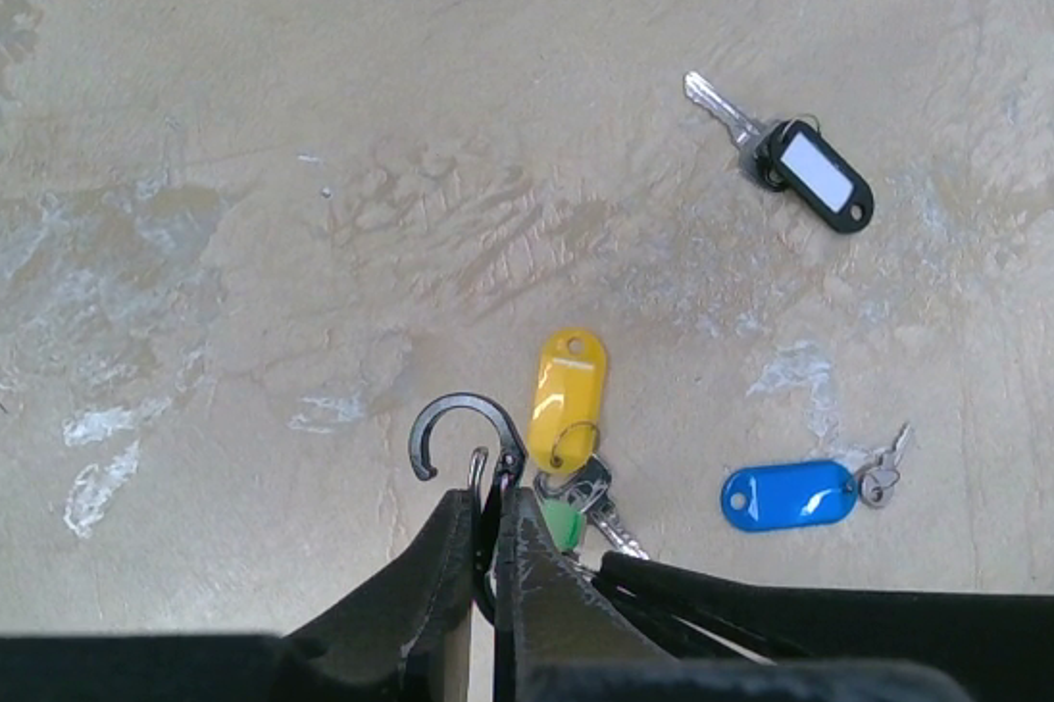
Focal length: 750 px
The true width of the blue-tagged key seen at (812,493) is 2.3 centimeters.
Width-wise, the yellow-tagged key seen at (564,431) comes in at 2.1 centimeters.
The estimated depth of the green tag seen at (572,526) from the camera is 25.0 centimeters.
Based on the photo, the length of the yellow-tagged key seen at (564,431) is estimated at 4.9 centimeters.
